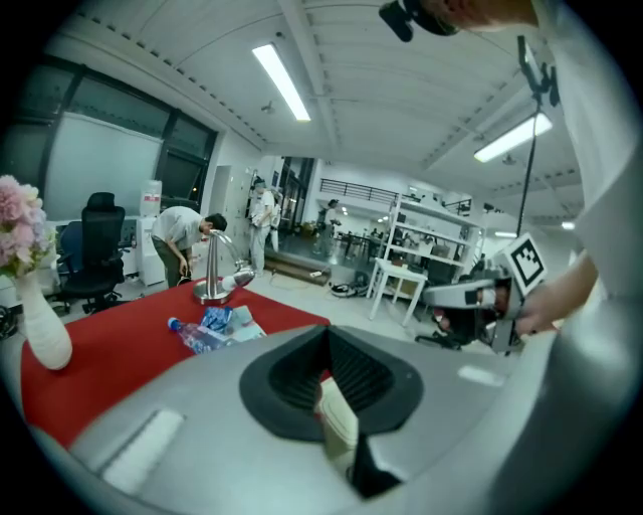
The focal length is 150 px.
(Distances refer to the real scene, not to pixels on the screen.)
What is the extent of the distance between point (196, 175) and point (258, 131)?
1.621m

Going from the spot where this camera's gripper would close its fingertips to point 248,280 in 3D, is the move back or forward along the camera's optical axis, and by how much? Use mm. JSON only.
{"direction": "forward", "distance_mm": 328}

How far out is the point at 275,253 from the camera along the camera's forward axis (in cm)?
338.9

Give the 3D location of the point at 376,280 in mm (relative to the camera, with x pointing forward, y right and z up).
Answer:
(2892, 1044, -589)

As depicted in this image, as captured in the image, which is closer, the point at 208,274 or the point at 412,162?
the point at 208,274

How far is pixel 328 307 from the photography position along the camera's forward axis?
2073 mm

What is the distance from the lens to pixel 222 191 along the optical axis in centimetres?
222.8

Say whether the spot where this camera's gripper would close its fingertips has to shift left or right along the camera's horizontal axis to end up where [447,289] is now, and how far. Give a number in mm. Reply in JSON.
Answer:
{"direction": "right", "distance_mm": 164}

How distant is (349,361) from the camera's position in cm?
7.8

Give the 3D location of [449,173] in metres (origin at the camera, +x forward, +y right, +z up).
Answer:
(2.506, 2.729, 1.677)

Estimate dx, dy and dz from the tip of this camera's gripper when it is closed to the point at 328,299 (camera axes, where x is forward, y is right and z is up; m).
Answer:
(2.206, 0.057, -0.714)

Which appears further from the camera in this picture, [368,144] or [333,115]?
[368,144]

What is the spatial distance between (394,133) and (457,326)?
9.787ft

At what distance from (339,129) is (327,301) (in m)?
3.002

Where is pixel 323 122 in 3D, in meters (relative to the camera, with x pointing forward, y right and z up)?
(2.208, -0.016, 2.283)

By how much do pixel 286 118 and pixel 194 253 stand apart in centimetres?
288.1

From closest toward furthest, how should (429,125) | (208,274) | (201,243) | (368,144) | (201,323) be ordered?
(201,323)
(208,274)
(429,125)
(201,243)
(368,144)

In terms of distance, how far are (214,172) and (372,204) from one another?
14.935ft

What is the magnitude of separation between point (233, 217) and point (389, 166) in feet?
10.872

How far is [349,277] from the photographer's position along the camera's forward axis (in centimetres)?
323.0

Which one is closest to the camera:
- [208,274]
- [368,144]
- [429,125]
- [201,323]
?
[201,323]

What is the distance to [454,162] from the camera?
6.788 feet

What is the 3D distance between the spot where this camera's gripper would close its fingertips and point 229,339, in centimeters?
28.4

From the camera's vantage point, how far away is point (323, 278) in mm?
2923

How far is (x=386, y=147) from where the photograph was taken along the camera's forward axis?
254.7cm

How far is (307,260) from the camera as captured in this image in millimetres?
3373

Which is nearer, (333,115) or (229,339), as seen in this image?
(229,339)
